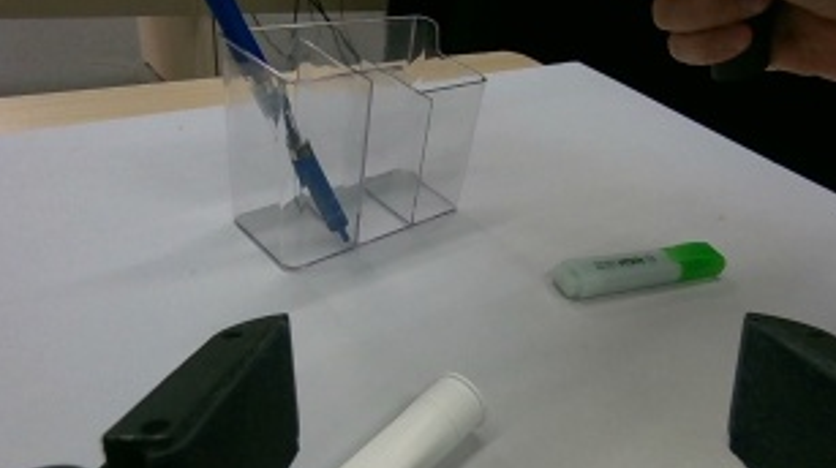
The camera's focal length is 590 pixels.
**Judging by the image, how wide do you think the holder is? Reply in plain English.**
13cm, roughly.

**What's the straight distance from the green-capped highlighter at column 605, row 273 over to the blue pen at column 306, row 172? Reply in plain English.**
approx 17cm

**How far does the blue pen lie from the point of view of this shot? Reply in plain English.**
Around 27cm.

